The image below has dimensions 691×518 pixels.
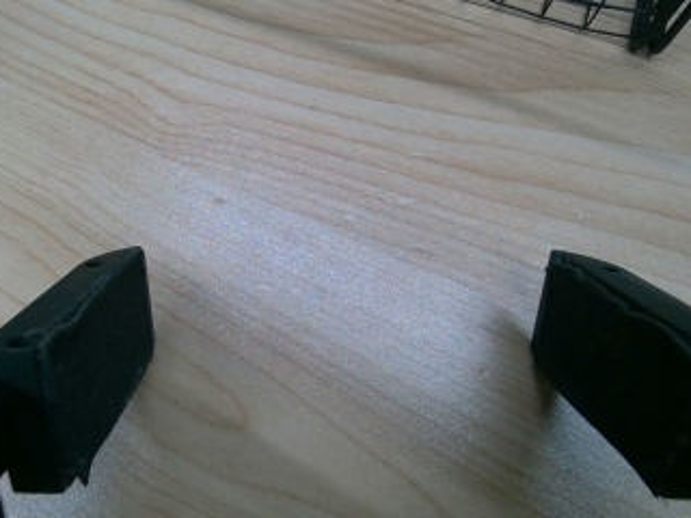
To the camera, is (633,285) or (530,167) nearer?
(633,285)

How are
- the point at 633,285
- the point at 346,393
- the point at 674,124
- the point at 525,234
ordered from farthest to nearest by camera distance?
the point at 674,124
the point at 525,234
the point at 346,393
the point at 633,285

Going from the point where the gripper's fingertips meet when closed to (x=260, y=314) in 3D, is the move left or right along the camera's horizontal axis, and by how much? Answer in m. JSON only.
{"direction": "left", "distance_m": 0.018}

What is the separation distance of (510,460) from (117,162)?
0.12m

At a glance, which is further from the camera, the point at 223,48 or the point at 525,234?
the point at 223,48

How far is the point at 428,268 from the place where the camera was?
0.11 metres

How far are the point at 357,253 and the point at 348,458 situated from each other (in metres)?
0.04

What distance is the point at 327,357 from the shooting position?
10.0cm

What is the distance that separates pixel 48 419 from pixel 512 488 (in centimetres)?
8.1

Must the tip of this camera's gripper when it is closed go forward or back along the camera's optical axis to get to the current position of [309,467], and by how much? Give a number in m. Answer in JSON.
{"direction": "back", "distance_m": 0.022}

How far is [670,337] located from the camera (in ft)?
0.21

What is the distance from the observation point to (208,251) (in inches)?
4.28

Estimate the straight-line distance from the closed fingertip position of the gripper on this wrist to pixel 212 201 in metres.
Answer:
0.04

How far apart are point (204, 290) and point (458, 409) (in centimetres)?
6.0

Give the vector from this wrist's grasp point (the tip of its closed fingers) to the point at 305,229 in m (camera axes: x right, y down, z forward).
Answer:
(-0.008, -0.013, 0.001)

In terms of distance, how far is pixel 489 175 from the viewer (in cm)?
12.5

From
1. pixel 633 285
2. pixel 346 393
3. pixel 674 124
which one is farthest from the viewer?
pixel 674 124

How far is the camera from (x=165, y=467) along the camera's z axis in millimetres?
88

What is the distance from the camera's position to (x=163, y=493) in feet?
0.28

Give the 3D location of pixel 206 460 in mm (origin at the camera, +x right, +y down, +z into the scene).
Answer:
(-27, 39, 89)

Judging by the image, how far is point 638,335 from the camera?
6.9cm

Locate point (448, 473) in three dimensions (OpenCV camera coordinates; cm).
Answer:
(1.9, 4.1, 9.2)

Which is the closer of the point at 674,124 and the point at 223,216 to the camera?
the point at 223,216

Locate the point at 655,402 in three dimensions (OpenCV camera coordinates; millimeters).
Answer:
(41, 19, 66)

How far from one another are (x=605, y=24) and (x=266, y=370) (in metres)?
0.15

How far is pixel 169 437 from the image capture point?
0.296 feet
